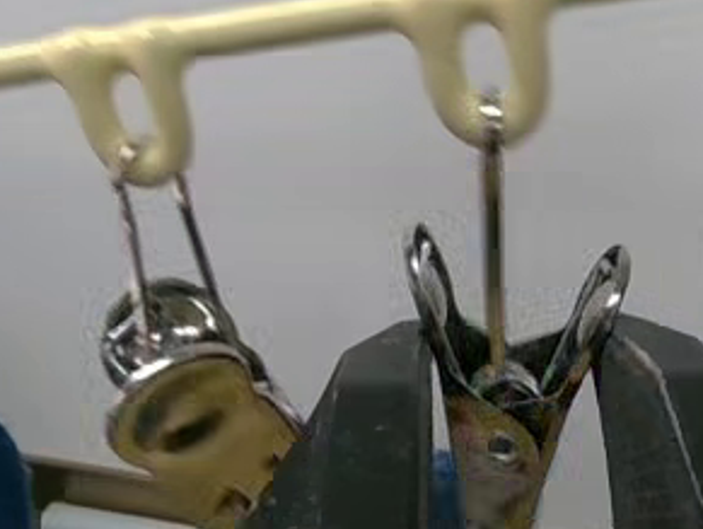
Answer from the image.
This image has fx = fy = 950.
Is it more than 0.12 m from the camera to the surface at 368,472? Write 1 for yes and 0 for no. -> 0
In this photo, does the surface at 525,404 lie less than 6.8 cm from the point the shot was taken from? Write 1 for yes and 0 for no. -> 0
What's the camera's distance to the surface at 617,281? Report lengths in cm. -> about 10 cm
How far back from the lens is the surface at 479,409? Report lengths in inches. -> about 4 in
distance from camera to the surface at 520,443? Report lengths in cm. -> about 10 cm
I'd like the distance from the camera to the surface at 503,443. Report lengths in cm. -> about 11 cm
